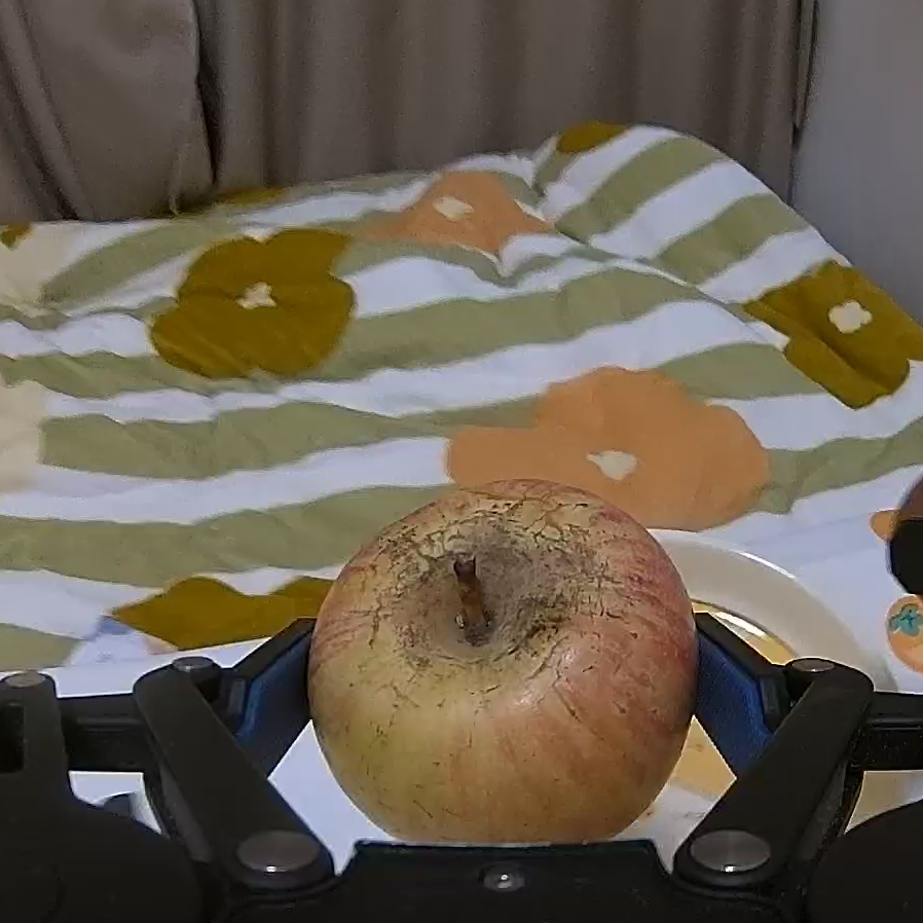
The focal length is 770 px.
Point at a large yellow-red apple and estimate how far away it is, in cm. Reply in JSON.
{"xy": [506, 650], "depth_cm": 11.1}
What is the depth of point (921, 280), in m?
1.055
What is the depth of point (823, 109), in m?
1.174
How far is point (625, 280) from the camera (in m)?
0.826
